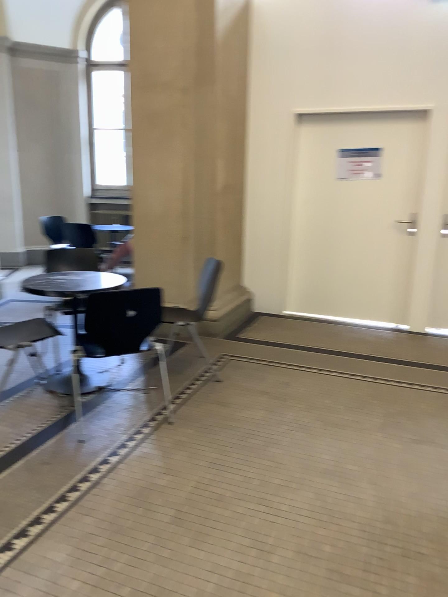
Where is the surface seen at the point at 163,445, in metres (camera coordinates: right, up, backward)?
(-0.33, -0.79, -2.63)

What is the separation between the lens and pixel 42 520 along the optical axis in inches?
80.0

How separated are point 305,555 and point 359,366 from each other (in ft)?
6.87

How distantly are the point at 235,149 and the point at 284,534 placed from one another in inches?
130

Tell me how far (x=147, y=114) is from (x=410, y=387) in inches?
116

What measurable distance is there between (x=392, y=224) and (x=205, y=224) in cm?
180

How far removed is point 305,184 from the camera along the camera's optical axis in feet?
16.1

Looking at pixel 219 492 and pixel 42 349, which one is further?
pixel 42 349

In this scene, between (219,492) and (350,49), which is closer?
(219,492)

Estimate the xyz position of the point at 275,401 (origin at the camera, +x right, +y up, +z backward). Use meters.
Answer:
(0.32, -0.67, -3.17)

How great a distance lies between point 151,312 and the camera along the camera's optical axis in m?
2.73

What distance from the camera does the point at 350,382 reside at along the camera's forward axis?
3.48 m

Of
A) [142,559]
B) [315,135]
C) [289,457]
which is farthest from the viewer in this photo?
[315,135]

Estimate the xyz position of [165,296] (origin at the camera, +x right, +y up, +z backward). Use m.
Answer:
(-0.52, 0.00, -4.39)

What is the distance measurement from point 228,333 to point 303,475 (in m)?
2.15

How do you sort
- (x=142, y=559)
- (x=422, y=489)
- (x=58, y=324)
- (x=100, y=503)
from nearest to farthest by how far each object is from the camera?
(x=142, y=559)
(x=100, y=503)
(x=422, y=489)
(x=58, y=324)

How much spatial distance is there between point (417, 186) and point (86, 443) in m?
3.62

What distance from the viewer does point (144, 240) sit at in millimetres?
4406

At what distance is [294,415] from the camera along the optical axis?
298cm

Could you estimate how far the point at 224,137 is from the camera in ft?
13.9

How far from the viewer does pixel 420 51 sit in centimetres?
425

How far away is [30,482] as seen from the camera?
2.28m

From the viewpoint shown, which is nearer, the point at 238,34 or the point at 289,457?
the point at 289,457
